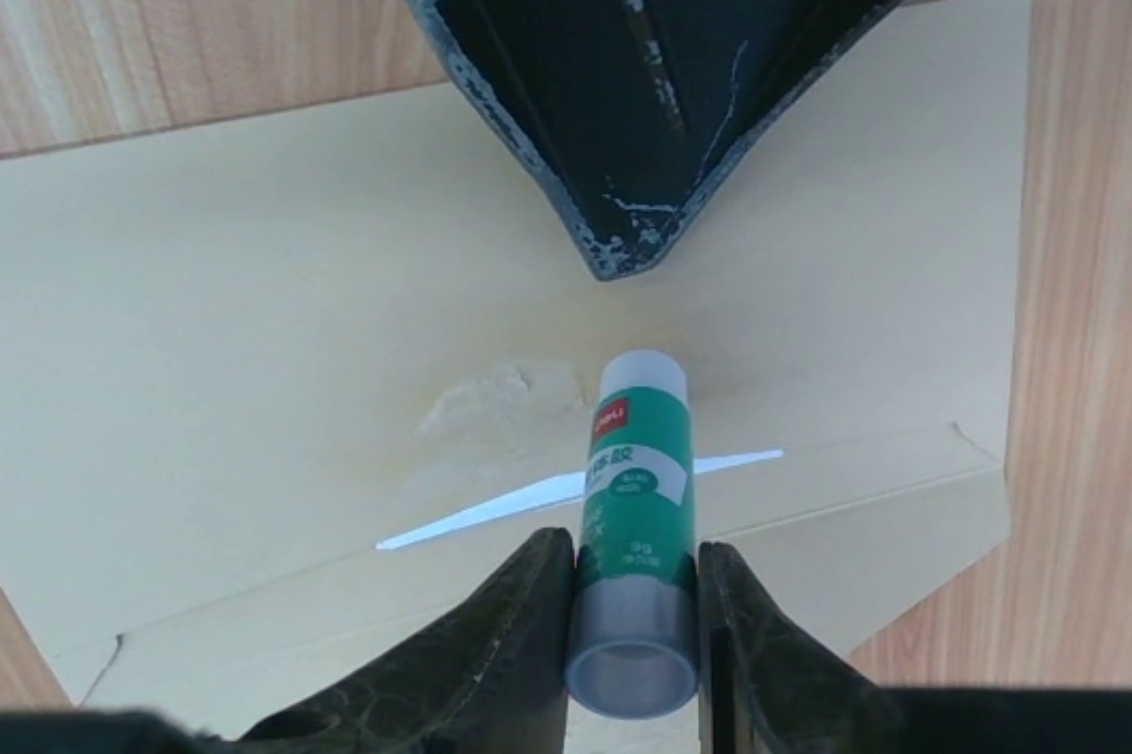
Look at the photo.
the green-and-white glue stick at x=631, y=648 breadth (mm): 17
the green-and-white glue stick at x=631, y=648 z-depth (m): 0.126
